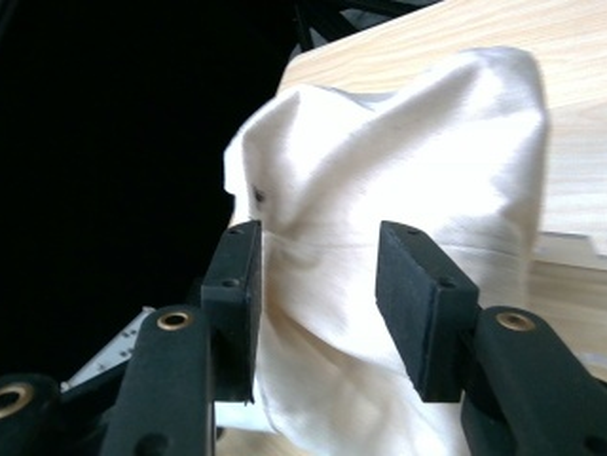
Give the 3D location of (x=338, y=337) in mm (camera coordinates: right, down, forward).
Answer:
(12, 38, 146)

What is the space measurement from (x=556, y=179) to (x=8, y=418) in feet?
1.201

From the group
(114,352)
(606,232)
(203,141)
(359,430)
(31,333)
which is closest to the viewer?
(359,430)

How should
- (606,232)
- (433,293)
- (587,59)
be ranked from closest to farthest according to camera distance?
1. (433,293)
2. (606,232)
3. (587,59)

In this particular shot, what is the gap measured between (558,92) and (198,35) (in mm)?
1179

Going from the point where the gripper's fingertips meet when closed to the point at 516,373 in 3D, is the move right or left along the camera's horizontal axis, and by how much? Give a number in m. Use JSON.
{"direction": "right", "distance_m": 0.027}

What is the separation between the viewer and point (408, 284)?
8.7cm

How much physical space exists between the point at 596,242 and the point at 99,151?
1152 millimetres

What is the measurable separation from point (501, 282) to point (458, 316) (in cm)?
6.4

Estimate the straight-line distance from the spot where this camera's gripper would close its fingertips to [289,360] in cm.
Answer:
6.1

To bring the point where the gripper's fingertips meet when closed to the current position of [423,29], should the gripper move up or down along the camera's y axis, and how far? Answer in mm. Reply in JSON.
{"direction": "up", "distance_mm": 238}

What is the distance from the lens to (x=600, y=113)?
320 mm

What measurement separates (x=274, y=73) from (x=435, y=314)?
153.5cm

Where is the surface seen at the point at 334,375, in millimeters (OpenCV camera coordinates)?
(12, 58, 162)

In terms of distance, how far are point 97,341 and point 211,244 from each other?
45.1 cm

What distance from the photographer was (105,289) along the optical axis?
3.820ft

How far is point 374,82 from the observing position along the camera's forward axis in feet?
1.690

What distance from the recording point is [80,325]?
1.132 metres

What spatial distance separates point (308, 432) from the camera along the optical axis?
0.517 ft

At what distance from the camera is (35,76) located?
988 mm

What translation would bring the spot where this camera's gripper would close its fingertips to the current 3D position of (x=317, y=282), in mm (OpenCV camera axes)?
(2, 15, 50)

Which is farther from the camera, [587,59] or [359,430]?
[587,59]

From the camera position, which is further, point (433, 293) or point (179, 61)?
point (179, 61)

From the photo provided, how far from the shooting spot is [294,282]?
0.535 feet

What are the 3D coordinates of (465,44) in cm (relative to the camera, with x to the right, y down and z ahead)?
(16.8, -19.1, 43.5)

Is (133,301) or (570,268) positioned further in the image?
(133,301)

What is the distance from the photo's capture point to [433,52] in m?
0.462
